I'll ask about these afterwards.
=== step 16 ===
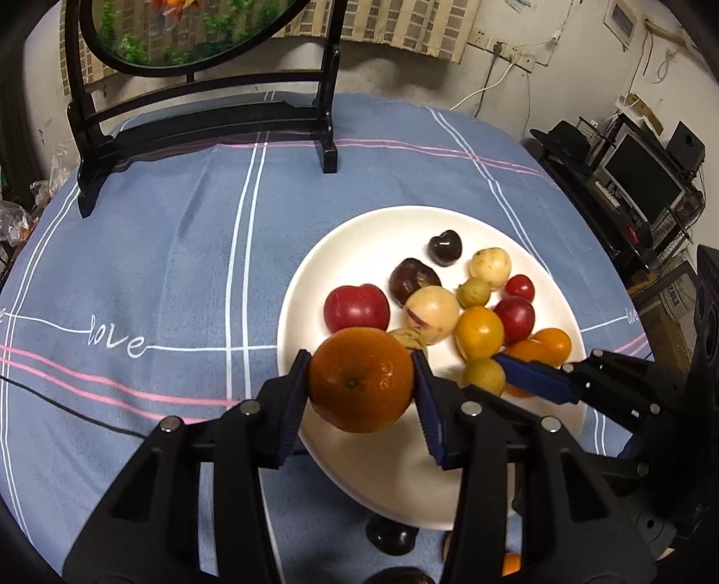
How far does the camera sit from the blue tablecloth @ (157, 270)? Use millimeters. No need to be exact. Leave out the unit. 192
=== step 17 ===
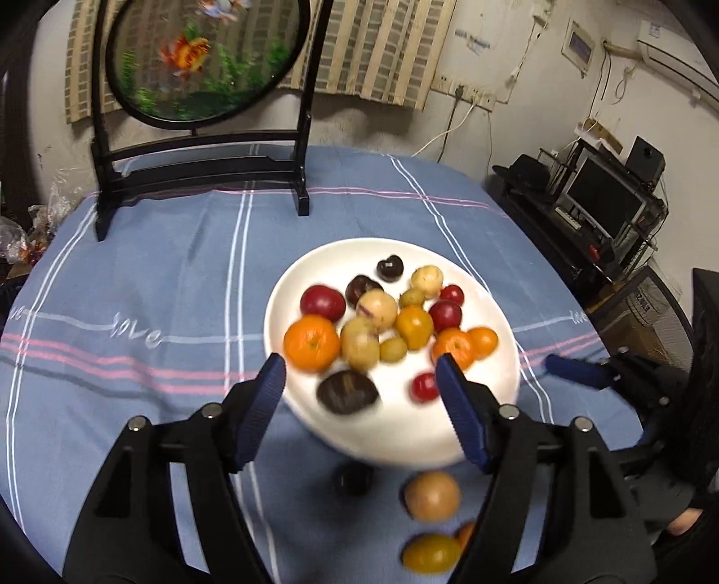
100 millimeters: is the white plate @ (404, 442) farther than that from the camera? yep
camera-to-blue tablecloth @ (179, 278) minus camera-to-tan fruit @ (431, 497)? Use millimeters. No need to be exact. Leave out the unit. 110
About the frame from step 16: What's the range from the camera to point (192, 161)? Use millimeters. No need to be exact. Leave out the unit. 281
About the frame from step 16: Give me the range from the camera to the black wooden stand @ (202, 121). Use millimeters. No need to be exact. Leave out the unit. 266
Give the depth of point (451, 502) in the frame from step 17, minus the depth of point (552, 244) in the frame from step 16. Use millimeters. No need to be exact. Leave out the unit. -143
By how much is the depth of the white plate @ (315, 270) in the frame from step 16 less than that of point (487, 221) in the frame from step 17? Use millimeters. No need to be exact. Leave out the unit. 295
